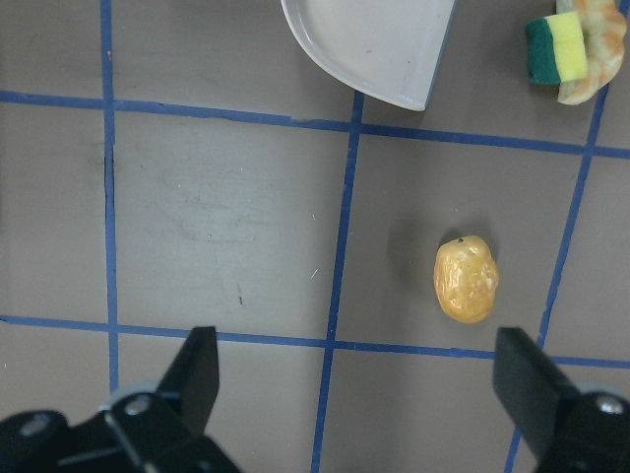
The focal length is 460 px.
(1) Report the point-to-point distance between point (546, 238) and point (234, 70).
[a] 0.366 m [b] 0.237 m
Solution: a
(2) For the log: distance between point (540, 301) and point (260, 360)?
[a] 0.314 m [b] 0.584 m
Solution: a
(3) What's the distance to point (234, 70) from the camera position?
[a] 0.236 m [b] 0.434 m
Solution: b
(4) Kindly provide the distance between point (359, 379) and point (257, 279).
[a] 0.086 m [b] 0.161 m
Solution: b
